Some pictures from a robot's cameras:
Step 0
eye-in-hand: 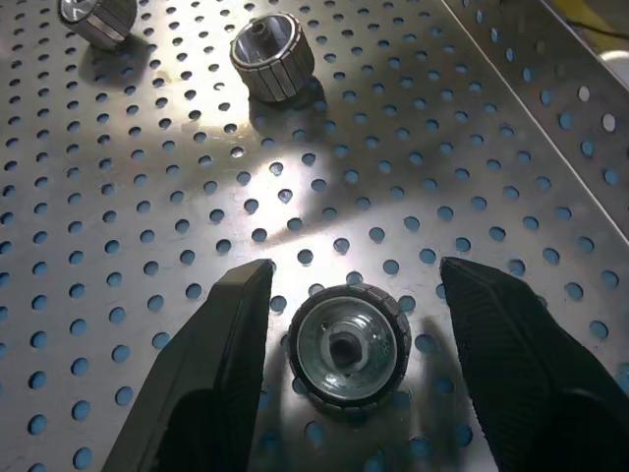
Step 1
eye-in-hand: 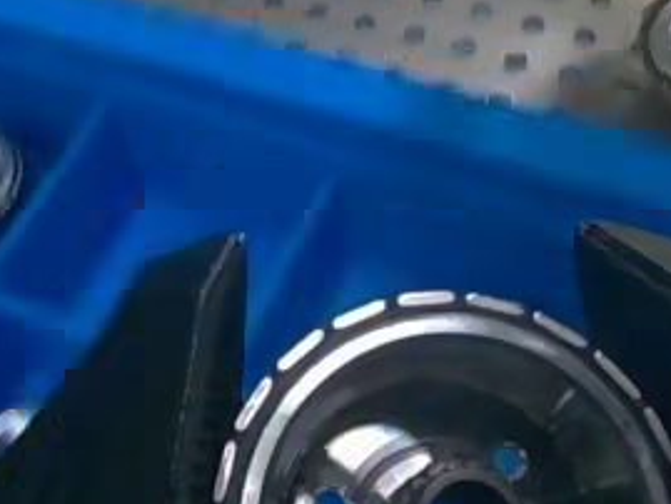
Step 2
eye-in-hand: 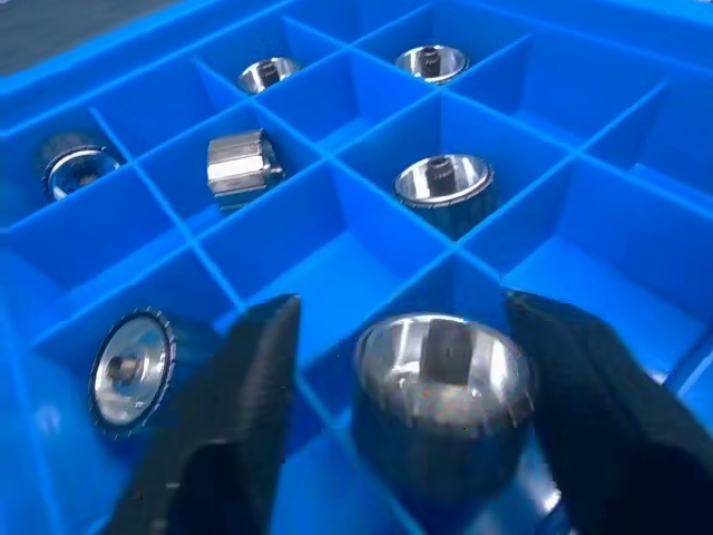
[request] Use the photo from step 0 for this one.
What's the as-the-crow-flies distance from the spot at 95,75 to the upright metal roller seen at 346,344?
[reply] 7.8 inches.
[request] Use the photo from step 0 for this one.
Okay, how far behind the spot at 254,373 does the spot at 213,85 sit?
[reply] 4.2 inches.
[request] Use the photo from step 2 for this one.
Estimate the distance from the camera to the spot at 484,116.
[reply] 5.8 inches.
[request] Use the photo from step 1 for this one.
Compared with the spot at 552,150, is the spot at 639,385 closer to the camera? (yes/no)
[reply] Yes.
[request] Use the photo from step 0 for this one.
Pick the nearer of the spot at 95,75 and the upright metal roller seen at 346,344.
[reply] The upright metal roller seen at 346,344.
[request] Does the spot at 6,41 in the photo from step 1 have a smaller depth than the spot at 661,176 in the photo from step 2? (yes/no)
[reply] No.
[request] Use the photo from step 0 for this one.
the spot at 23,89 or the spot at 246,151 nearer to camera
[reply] The spot at 246,151.
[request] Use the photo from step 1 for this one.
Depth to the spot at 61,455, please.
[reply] 2.7 inches.
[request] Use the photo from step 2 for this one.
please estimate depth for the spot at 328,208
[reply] 6.2 inches.
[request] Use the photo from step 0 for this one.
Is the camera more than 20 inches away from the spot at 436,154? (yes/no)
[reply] No.
